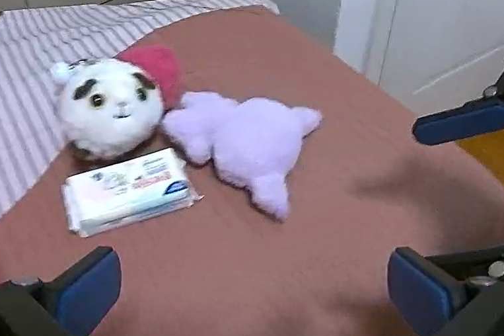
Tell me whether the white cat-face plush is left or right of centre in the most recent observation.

left

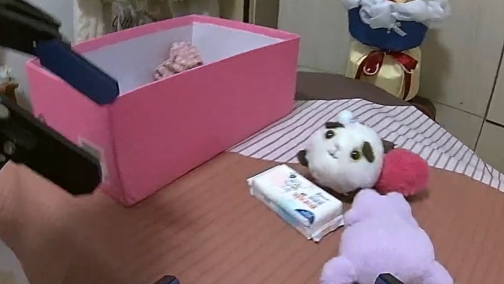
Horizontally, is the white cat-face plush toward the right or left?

right

